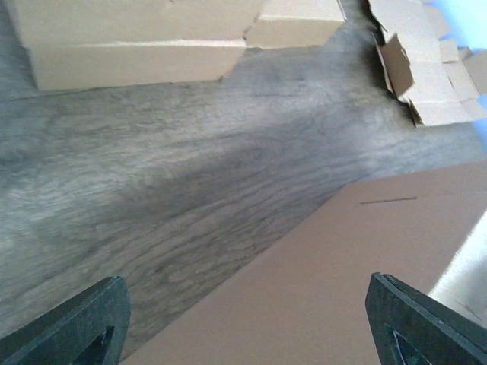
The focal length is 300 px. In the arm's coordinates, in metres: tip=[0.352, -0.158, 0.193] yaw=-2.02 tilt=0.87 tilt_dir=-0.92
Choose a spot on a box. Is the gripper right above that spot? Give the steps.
Box: at (51, 22)
Spot straight below the gripper: (145, 287)
Error right in the image ≈ -0.088 m
Error up in the image ≈ 0.156 m
Image right, in the arm's axes = (cos(yaw), sin(yaw)) = (cos(-2.02), sin(-2.02)) = (-0.434, -0.901)
Image up, in the arm's axes = (-sin(yaw), cos(yaw)) = (0.901, -0.434)
Move = error right × image right + error up × image up = -0.088 × (-0.434, -0.901) + 0.156 × (0.901, -0.434) = (0.179, 0.012) m
Target = tip + move = (0.352, -0.158) + (0.179, 0.012) = (0.531, -0.146) m
Length of the move = √(0.179² + 0.012²) = 0.179 m
Lined up (within 0.02 m)? 0.179 ≥ 0.02, so no
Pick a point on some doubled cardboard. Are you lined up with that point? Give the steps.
Doubled cardboard: at (63, 68)
Spot straight below the gripper: (145, 287)
Error right in the image ≈ -0.084 m
Error up in the image ≈ 0.163 m
Image right, in the arm's axes = (cos(yaw), sin(yaw)) = (cos(-2.02), sin(-2.02)) = (-0.434, -0.901)
Image up, in the arm's axes = (-sin(yaw), cos(yaw)) = (0.901, -0.434)
Move = error right × image right + error up × image up = -0.084 × (-0.434, -0.901) + 0.163 × (0.901, -0.434) = (0.183, 0.005) m
Target = tip + move = (0.352, -0.158) + (0.183, 0.005) = (0.535, -0.153) m
Length of the move = √(0.183² + 0.005²) = 0.183 m
Lined up (within 0.02 m)? 0.183 ≥ 0.02, so no
